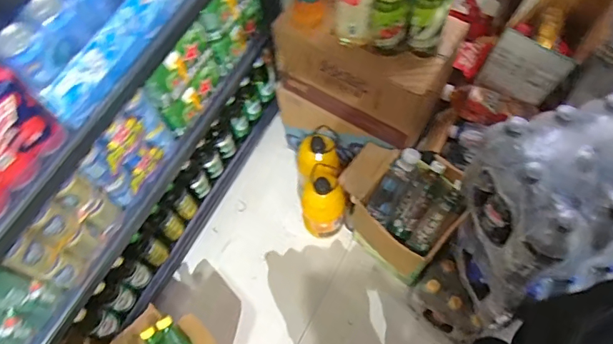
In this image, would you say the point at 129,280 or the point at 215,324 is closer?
the point at 129,280

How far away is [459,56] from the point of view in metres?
1.279

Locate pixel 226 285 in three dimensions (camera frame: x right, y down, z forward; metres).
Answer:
(-0.235, 0.331, 1.370)

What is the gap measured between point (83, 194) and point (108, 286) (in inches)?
13.67

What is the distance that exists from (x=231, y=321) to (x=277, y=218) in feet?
1.110

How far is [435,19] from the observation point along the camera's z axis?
2.908 feet

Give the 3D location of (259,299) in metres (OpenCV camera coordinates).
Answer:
(-0.135, 0.368, 1.351)

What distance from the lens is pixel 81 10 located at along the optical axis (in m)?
0.690

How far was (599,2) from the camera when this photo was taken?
1053 mm

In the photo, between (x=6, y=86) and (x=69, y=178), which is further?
(x=69, y=178)

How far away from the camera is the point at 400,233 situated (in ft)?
3.692

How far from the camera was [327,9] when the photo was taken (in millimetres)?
996

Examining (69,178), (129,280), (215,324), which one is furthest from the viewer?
(215,324)

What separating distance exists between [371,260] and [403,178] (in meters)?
0.359

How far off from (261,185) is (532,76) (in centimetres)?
84.6

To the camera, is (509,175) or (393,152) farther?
(393,152)

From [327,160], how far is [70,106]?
26.12 inches

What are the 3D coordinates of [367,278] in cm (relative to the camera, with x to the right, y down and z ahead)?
(17.7, 31.0, 135.9)

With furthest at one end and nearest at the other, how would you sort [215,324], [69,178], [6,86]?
1. [215,324]
2. [69,178]
3. [6,86]

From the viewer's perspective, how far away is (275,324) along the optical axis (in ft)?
4.313

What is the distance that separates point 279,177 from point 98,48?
85.6cm

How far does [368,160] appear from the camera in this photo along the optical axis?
1.118m

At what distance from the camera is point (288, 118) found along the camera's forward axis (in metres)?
1.339
